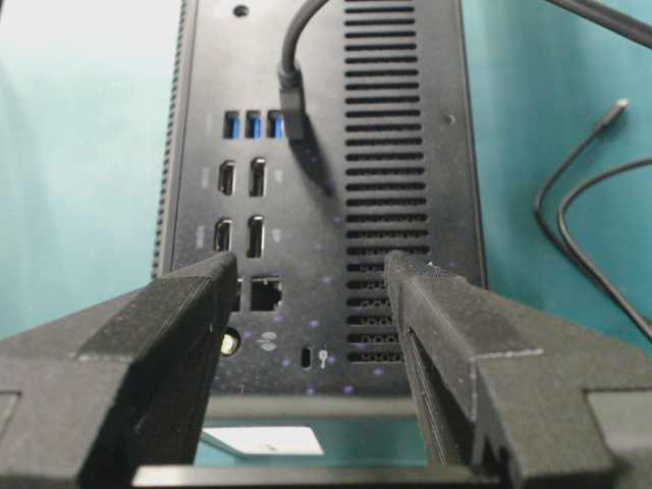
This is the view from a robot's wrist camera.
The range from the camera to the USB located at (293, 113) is 23.5cm.
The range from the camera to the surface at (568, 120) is 46.6cm.
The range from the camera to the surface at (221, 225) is 24.2cm.
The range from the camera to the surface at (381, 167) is 24.6cm.
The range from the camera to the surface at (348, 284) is 23.0cm.
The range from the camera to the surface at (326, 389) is 21.6cm.
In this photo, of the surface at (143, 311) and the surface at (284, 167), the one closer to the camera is the surface at (143, 311).
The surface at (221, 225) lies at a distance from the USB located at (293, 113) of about 4.8cm.
